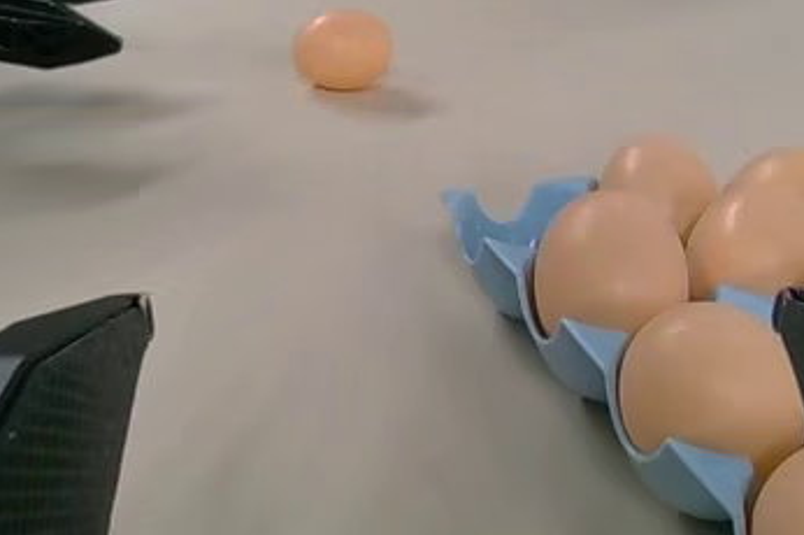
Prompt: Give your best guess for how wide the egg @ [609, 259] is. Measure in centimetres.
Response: 4

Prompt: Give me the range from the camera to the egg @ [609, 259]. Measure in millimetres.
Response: 251

